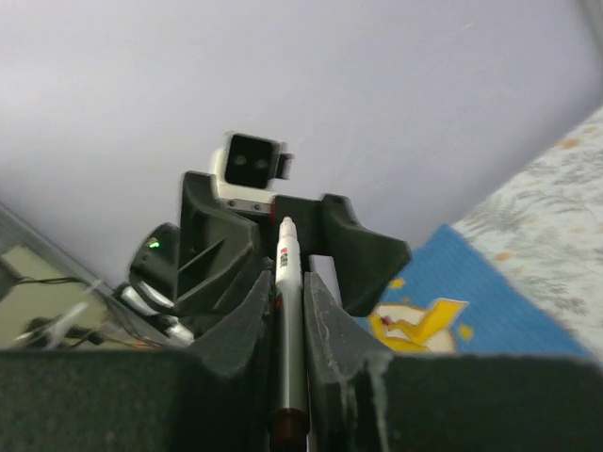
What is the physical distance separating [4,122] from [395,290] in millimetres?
727

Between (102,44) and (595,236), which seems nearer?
(595,236)

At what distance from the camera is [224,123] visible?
71.2cm

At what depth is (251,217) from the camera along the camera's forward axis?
0.306 meters

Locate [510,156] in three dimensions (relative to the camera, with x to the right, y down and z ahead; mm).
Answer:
(421, -140, 827)

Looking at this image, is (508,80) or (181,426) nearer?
(181,426)

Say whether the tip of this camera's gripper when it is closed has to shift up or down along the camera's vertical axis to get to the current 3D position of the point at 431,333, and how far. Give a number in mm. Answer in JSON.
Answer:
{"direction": "down", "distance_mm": 149}

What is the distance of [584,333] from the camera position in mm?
494

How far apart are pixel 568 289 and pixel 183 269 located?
534mm

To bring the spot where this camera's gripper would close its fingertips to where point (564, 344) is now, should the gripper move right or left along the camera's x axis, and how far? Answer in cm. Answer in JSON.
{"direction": "right", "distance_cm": 31.9}

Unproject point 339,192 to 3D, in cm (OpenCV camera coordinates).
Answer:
(7.3, -6.5, 79.4)

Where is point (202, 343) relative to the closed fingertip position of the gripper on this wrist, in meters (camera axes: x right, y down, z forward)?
(-0.017, 0.004, -0.067)

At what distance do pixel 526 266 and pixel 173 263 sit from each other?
53.3 cm

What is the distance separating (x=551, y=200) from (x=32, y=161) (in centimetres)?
88.2

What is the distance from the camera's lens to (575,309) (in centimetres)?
52.4

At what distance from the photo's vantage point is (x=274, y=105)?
715 millimetres

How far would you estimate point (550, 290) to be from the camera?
566 mm

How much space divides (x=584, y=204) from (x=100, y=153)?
794 mm

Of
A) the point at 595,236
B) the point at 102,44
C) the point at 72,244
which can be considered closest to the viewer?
the point at 595,236

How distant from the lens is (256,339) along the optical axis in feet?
0.278

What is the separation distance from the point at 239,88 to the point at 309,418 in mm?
677

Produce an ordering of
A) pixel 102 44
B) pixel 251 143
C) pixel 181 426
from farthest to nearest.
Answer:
pixel 102 44 → pixel 251 143 → pixel 181 426

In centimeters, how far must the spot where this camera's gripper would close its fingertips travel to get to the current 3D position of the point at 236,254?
5.9

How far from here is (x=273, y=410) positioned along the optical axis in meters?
0.084

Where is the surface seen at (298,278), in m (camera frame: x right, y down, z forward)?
(-0.001, 0.018, 0.143)

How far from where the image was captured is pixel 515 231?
687mm

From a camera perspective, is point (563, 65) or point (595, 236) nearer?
point (595, 236)
